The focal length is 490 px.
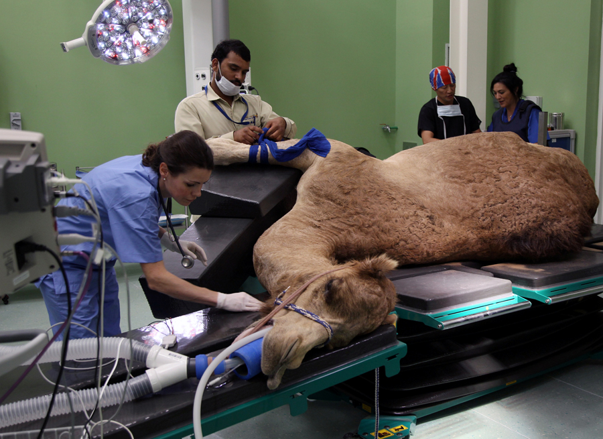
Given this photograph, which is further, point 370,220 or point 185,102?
point 185,102

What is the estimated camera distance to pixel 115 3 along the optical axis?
235cm

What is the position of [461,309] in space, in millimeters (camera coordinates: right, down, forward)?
(603, 339, 1837)

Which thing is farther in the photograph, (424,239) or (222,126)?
(222,126)

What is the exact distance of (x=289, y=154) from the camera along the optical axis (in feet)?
7.50

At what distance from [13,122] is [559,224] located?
3878mm

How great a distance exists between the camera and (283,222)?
203cm

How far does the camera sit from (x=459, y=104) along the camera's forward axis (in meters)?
3.45

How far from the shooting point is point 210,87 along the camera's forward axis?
2.82m

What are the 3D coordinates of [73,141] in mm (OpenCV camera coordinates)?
(-1934, -665, 4125)

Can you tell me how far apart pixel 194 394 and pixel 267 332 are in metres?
0.25

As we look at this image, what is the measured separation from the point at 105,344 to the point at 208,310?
0.47 m

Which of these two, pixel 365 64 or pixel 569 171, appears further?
pixel 365 64

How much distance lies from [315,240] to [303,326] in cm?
62

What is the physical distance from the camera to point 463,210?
2297mm

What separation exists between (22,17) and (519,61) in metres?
4.61

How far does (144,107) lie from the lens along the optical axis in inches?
173

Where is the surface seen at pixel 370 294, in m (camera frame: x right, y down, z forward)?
(0.22, 0.24, 1.53)

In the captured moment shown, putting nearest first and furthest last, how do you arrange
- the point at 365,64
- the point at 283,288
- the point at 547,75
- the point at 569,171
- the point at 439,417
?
the point at 283,288, the point at 439,417, the point at 569,171, the point at 547,75, the point at 365,64

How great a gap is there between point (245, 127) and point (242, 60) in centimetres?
54

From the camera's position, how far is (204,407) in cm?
127

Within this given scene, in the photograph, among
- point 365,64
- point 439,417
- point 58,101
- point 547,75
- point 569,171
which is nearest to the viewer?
point 439,417

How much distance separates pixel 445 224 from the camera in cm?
225
